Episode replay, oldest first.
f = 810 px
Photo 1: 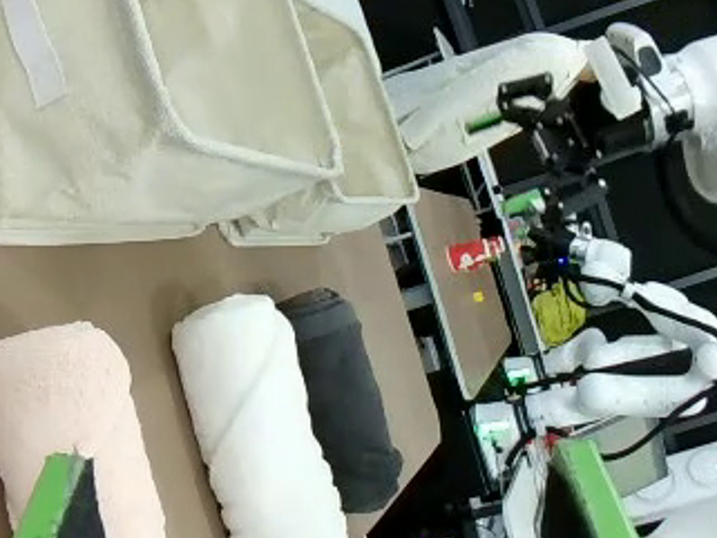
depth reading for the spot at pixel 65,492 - 12.7 centimetres.
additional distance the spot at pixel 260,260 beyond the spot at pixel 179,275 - 15.8 centimetres.
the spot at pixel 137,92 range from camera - 36.3 centimetres.
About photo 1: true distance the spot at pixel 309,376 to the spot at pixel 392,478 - 12.2 centimetres.
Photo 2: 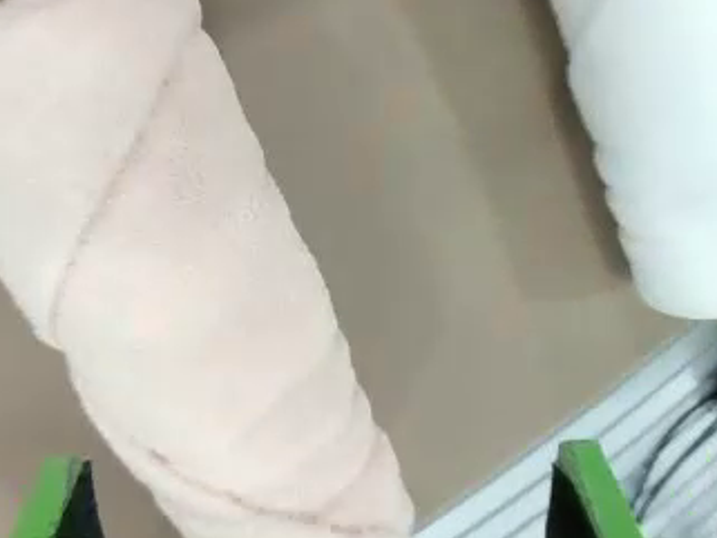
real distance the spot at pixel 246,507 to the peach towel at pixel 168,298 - 6.8 centimetres.
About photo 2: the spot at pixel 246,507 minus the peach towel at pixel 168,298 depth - 2.9 centimetres.
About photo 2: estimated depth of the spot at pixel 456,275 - 30.9 centimetres.
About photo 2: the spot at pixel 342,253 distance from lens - 28.6 centimetres.
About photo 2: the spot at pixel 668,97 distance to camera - 26.1 centimetres.
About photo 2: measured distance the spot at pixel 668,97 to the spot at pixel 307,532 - 18.5 centimetres.
